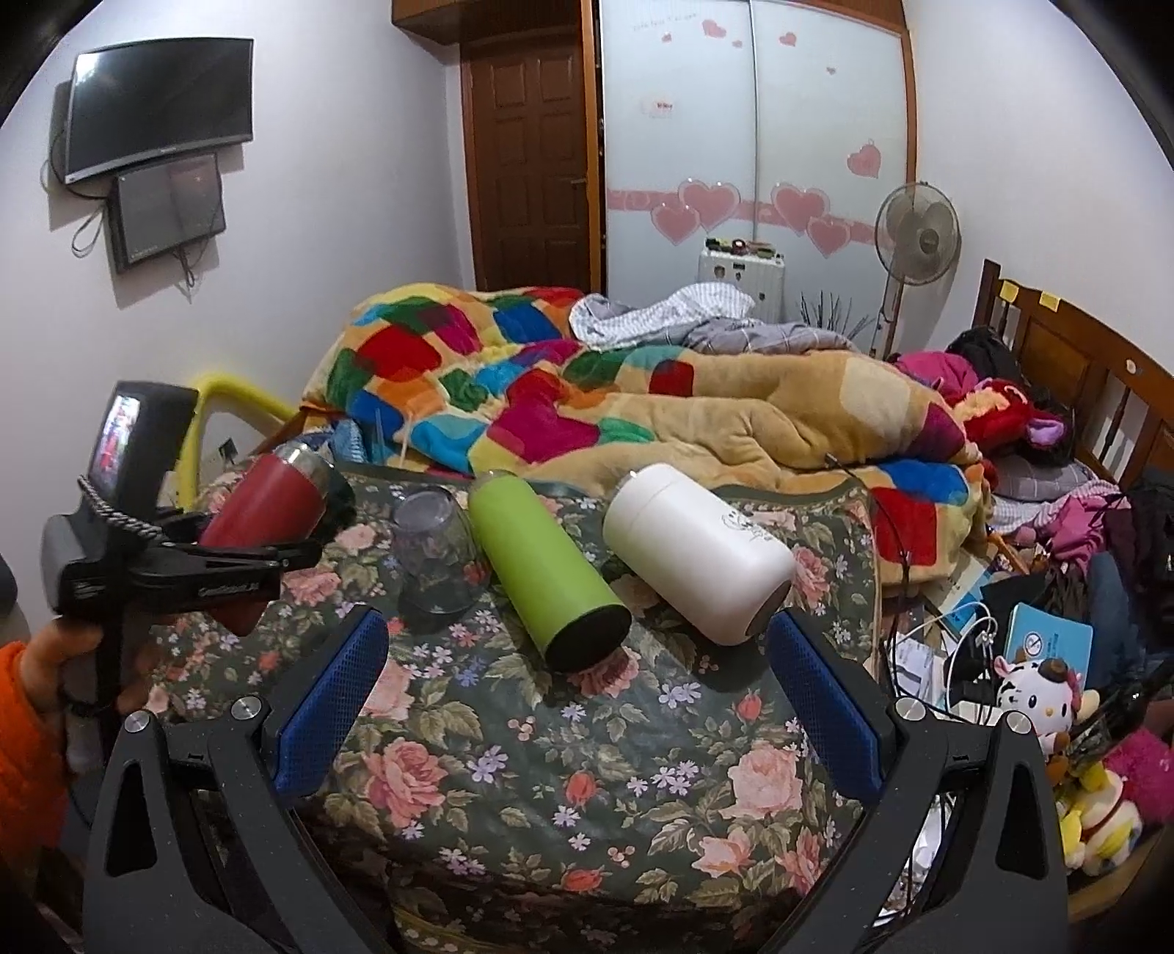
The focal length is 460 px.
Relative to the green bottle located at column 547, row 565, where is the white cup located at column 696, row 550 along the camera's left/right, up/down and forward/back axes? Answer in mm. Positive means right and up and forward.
[99, 12, -18]

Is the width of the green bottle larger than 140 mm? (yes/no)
No

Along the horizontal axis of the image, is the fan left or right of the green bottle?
right

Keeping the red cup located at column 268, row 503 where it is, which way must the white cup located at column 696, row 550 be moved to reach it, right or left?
left

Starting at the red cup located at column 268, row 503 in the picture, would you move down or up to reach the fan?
up

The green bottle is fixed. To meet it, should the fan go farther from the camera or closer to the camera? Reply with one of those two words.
closer

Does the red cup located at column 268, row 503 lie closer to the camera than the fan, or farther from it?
closer

